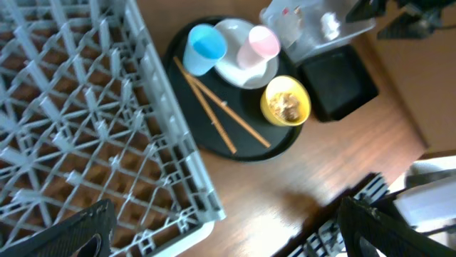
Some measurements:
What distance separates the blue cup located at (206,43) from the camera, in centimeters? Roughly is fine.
Roughly 46cm.

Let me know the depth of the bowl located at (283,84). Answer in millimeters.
Roughly 563mm.

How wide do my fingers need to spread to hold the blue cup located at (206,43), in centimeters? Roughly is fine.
Roughly 10cm.

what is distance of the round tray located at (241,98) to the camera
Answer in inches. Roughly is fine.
Roughly 21in.

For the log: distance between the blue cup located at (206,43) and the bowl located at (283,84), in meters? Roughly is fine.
Roughly 0.21m.

